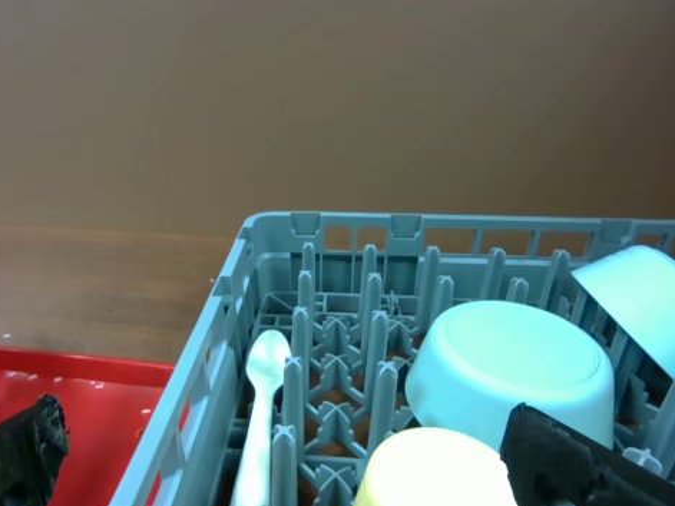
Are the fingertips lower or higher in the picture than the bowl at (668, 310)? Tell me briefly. The fingertips are lower in the picture.
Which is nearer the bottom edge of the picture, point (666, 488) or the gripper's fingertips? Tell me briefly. Point (666, 488) is closer to the bottom edge than the gripper's fingertips.
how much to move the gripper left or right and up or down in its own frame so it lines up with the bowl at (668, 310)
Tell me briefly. Shift 227 mm right and 71 mm down.
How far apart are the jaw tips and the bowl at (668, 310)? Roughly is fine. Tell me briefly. Looks like 289 mm.
